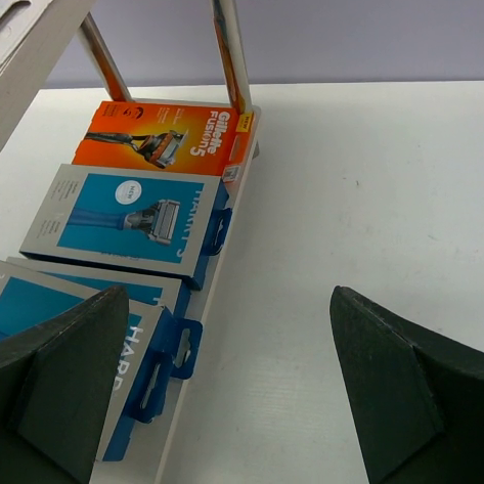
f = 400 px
How close are the fingertips to the orange pack, distance-wise? [millimetres] Tell me briefly. -> 361 millimetres from the fingertips.
Work out how far the gripper fingertips are from the shelf leg seen at (x=89, y=33). [millimetres] Tell me briefly. -> My estimate: 388 millimetres.
